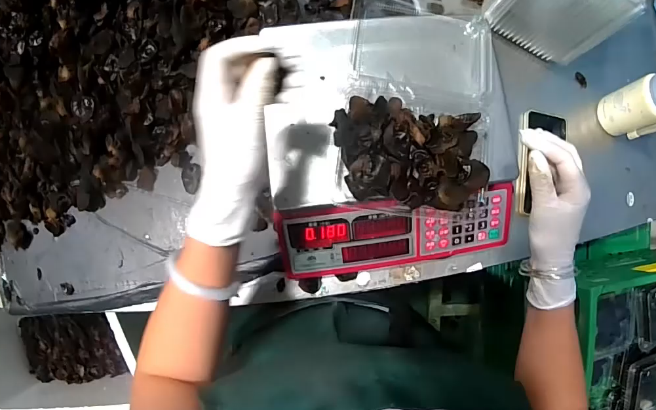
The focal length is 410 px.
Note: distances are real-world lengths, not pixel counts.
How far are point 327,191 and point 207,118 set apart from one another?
0.547 ft

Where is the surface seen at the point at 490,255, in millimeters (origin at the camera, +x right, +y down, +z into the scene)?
(232, 77, 549)

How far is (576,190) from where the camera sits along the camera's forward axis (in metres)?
0.305

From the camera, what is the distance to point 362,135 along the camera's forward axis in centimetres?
39.7

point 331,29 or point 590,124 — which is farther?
point 590,124

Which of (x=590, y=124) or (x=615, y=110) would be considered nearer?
(x=615, y=110)

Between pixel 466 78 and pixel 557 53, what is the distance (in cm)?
22.2

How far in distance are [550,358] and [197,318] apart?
33.6 centimetres

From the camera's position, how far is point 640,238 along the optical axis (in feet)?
2.309

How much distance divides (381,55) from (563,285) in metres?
0.328

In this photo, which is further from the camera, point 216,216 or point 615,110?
point 615,110

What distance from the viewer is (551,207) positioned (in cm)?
31.2

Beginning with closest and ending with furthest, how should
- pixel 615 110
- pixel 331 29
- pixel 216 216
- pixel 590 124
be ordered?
pixel 216 216
pixel 331 29
pixel 615 110
pixel 590 124

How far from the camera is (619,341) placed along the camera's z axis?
0.569m

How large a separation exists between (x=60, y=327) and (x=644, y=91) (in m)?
1.426

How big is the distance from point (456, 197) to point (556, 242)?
117 millimetres

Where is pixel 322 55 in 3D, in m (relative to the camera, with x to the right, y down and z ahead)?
(-0.009, -0.172, 0.447)

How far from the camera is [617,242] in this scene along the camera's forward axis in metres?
0.723

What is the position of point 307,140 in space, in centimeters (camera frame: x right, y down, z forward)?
(-2.4, -7.2, 45.4)

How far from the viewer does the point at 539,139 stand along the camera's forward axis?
32.8 centimetres

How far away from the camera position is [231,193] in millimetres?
304

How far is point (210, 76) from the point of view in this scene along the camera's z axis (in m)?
0.289

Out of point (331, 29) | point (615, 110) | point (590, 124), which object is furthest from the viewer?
point (590, 124)
